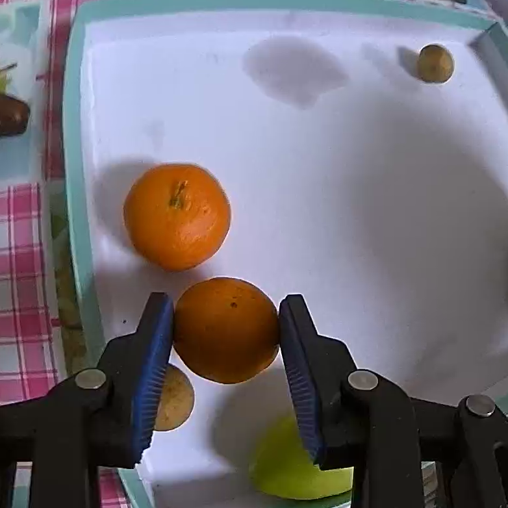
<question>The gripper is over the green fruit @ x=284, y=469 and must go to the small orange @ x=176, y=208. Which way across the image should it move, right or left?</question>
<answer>left</answer>
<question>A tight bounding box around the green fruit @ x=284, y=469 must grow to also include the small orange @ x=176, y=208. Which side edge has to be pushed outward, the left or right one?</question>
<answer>left</answer>
